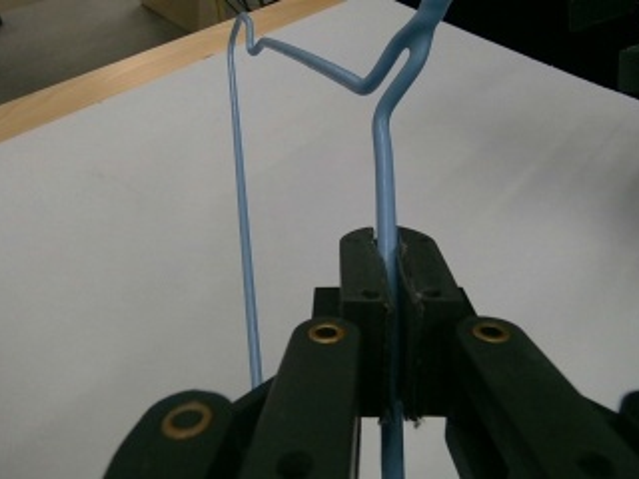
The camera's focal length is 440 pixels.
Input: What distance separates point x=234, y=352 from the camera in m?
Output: 0.261 meters
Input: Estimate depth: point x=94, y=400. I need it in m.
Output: 0.243 meters
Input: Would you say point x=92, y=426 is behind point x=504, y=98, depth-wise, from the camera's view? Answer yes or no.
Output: no
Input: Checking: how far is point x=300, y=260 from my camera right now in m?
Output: 0.304 meters
